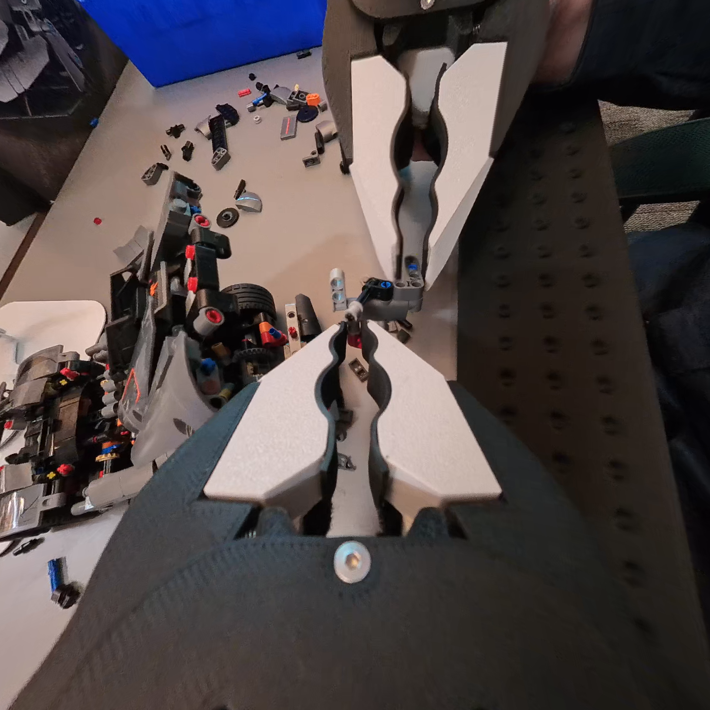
Prompt: Camera distance of the table at (x=307, y=230)?
[A] 7.9 cm
[B] 14.7 cm
[C] 27.1 cm
Response: C

Prompt: Which sits further from the lens, the spot at pixel (x=684, y=645) or the spot at pixel (x=330, y=695)?
[A] the spot at pixel (x=330, y=695)
[B] the spot at pixel (x=684, y=645)
Response: B

Prompt: Compared with the spot at pixel (x=160, y=271), is the black pin at (x=359, y=301) farther from the camera?
[A] No
[B] Yes
Response: B

Prompt: Could you estimate how far the spot at pixel (x=90, y=114) is from the camera?
[A] 26.5 cm
[B] 16.6 cm
[C] 10.4 cm
[D] 42.3 cm
Response: D

Prompt: Depth-wise, the spot at pixel (x=272, y=708) or the spot at pixel (x=155, y=306): which comes first?
[A] the spot at pixel (x=272, y=708)
[B] the spot at pixel (x=155, y=306)
Response: A

Prompt: What's the distance to the spot at pixel (x=702, y=319) from the camera position?
[A] 16.3 cm
[B] 10.1 cm
Response: A

